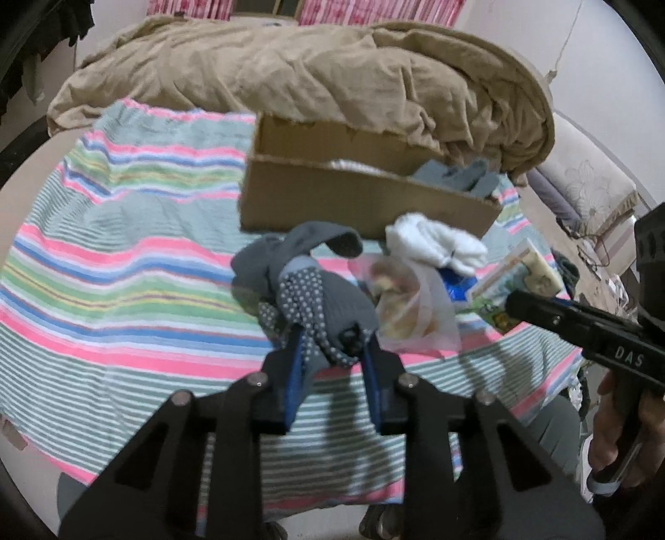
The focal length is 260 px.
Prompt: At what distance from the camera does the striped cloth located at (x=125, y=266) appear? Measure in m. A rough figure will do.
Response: 0.15 m

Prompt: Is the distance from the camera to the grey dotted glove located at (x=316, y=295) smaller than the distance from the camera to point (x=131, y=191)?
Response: yes

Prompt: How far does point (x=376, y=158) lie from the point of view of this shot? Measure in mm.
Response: 286 mm

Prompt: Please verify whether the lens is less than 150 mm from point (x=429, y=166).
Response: no

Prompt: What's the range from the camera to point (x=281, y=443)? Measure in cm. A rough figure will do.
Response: 11 cm

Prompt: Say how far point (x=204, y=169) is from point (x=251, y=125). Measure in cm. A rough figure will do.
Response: 10 cm

